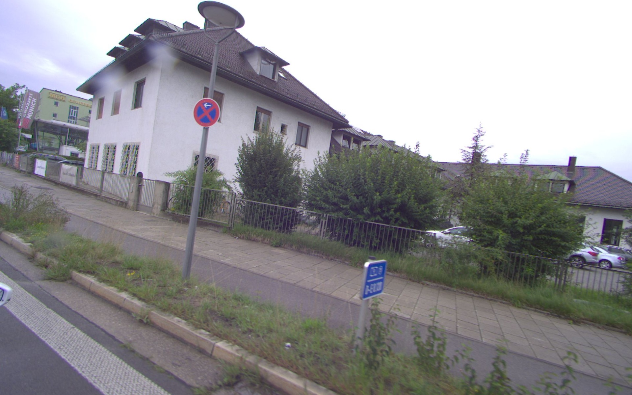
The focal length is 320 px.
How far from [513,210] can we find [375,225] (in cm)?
362

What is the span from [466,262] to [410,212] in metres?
1.97

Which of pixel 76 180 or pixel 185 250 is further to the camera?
pixel 76 180

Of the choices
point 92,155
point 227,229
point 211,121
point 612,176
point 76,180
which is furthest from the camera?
point 612,176

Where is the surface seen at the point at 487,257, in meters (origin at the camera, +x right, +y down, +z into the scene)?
(4.12, 1.21, 7.91)

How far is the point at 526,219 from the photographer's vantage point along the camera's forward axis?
321 inches

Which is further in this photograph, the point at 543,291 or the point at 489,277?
the point at 489,277

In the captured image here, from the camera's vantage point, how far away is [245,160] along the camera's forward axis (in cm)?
1036

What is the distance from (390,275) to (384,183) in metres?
2.56

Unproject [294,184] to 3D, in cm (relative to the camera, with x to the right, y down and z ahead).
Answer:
(-76, -70, 1069)

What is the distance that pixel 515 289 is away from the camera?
7469mm

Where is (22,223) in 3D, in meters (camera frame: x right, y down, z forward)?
(-6.02, 0.33, 6.62)

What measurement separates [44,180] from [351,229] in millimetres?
19450

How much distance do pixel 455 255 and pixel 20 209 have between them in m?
10.1

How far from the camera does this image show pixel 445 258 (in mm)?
7590

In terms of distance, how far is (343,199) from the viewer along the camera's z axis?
30.9 feet

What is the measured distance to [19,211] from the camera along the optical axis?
672 centimetres

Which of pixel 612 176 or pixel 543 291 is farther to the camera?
pixel 612 176

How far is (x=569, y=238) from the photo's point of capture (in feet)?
27.1

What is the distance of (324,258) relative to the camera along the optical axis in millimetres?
8576

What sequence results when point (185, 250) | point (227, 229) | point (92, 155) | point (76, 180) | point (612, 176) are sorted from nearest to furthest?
point (185, 250), point (227, 229), point (76, 180), point (92, 155), point (612, 176)

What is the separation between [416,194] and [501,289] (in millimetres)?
3122

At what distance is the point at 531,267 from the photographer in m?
8.39
